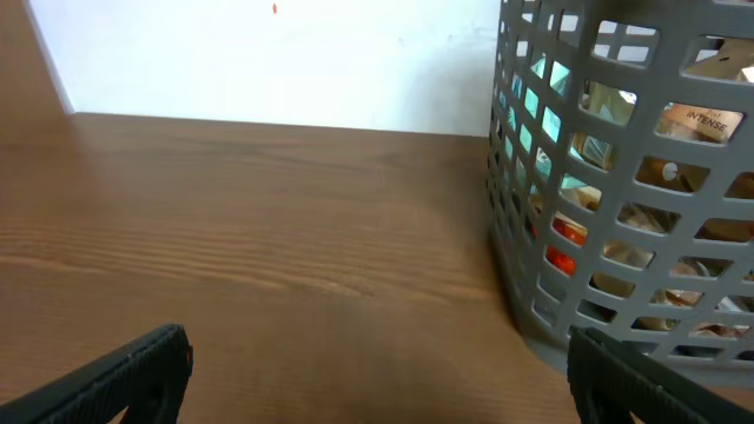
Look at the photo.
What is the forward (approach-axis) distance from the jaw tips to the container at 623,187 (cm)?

Around 8.3 cm.

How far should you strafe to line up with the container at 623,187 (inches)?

Right by 4.2 in.

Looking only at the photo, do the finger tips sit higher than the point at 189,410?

Yes.

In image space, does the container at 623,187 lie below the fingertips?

No.

